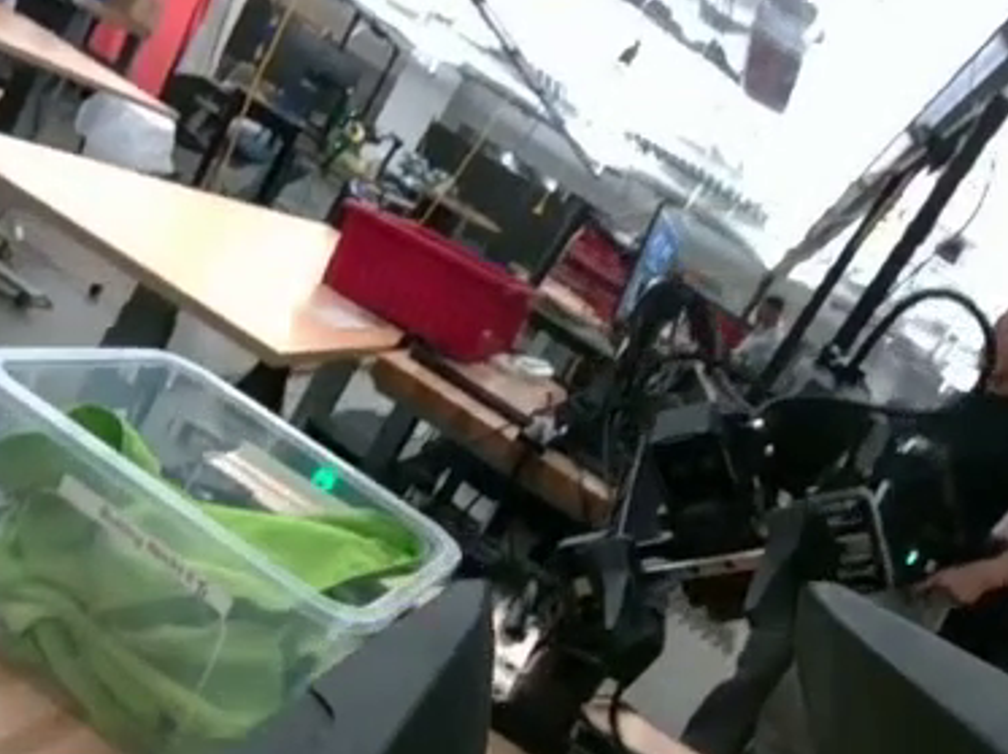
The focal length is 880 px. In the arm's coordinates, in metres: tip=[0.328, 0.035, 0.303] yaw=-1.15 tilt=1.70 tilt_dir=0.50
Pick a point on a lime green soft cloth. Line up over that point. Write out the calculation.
Lime green soft cloth: at (171, 639)
Spot straight below the gripper: below the image
Gap right in the image ~ -0.124 m
Gap up in the image ~ 0.329 m
Image right, in the arm's axes = (cos(yaw), sin(yaw)) = (cos(-1.15), sin(-1.15)) = (0.408, -0.913)
Image up, in the arm's axes = (-sin(yaw), cos(yaw)) = (0.913, 0.408)
Move = gap right * image right + gap up * image up = -0.124 * (0.408, -0.913) + 0.329 * (0.913, 0.408) = (0.250, 0.247) m
New position = tip + move = (0.328, 0.035) + (0.250, 0.247) = (0.578, 0.282) m
Length of the move = sqrt(0.250**2 + 0.247**2) = 0.351 m
Lined up before the move (within 0.02 m)? 0.351 >= 0.02, so no
